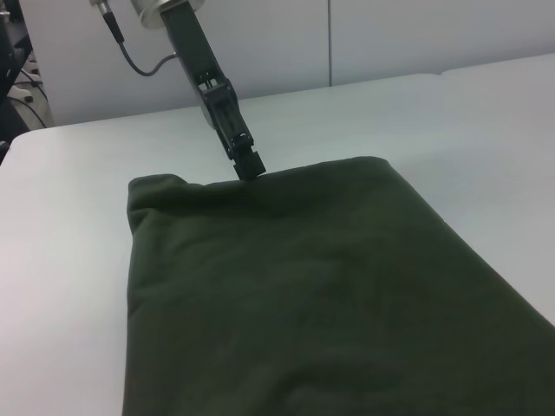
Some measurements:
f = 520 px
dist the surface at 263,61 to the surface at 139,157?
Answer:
Best guess: 0.280 m.
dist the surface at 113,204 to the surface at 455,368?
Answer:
Best guess: 0.349 m.
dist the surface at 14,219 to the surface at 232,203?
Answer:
Best guess: 0.208 m.
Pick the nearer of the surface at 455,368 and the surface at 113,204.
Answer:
The surface at 455,368 is closer to the camera.
